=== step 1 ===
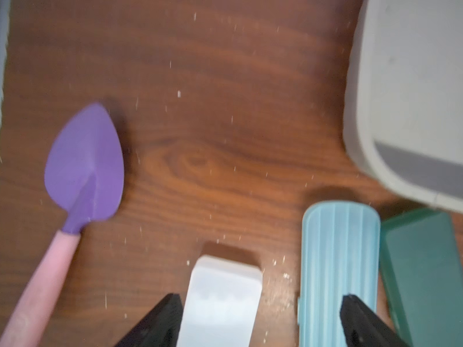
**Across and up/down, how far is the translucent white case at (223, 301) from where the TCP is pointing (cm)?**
3.6 cm to the left and 8.9 cm down to line up with the translucent white case at (223, 301).

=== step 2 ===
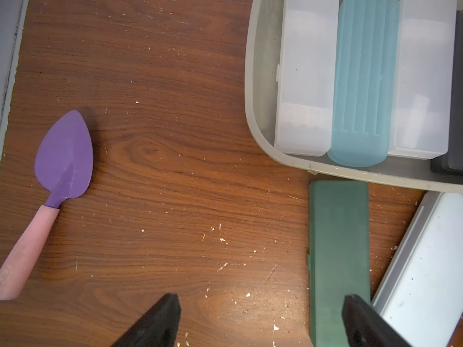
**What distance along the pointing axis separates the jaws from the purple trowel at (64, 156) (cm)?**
About 17.3 cm, forward only.

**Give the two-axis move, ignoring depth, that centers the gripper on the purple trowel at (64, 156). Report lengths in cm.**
The offset is 25.0 cm to the left and 0.6 cm up.

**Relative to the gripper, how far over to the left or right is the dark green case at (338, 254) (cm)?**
Looks like 9.5 cm to the right.

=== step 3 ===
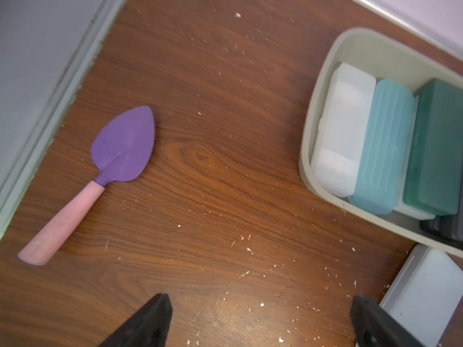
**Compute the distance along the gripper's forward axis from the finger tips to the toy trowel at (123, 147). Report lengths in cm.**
I'd say 19.9 cm.

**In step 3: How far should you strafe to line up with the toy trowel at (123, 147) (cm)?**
It comes to 19.1 cm to the left.

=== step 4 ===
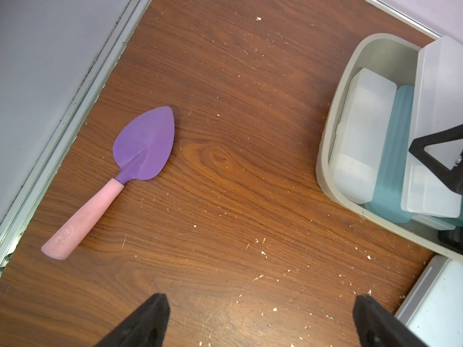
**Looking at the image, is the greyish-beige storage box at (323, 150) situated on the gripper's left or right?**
I'd say right.

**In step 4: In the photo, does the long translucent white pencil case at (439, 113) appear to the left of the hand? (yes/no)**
no

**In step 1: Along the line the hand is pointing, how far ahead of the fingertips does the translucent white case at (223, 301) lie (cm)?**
5.6 cm forward.

